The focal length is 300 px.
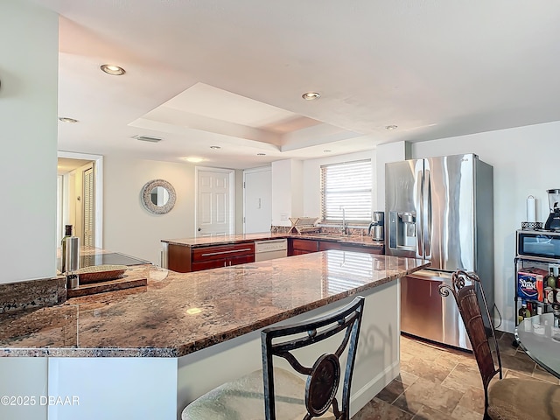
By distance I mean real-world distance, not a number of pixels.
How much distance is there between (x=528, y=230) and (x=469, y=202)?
0.58 m

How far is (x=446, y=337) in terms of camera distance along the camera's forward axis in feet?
9.39

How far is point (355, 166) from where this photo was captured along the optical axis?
461cm

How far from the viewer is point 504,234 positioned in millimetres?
3209

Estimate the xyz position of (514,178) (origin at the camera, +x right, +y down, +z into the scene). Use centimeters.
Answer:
(249, -33, 315)

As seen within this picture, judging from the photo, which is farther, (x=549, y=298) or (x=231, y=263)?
(x=231, y=263)

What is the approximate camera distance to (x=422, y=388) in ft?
7.24

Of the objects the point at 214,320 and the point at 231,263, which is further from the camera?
the point at 231,263

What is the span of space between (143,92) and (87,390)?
6.14 feet

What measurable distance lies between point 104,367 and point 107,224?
4160mm

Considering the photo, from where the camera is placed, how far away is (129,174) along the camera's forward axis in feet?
16.0

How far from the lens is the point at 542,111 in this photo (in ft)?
8.55

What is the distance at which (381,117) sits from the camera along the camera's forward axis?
2770 mm

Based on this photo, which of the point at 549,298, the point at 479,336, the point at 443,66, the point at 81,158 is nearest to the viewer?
the point at 479,336

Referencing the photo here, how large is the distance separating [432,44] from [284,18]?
79 cm

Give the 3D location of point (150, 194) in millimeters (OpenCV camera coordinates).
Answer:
(-2248, -265, 5129)

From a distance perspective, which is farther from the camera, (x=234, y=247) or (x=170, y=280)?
(x=234, y=247)

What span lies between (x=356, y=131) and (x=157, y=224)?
373 centimetres

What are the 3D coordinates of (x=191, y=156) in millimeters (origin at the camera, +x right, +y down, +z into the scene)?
(-1406, -852, 4691)

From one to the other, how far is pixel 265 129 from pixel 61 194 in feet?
20.7

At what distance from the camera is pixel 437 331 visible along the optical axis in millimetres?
2914

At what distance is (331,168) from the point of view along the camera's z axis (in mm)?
4934

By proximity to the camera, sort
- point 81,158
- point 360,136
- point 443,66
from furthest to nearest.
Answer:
point 81,158 → point 360,136 → point 443,66
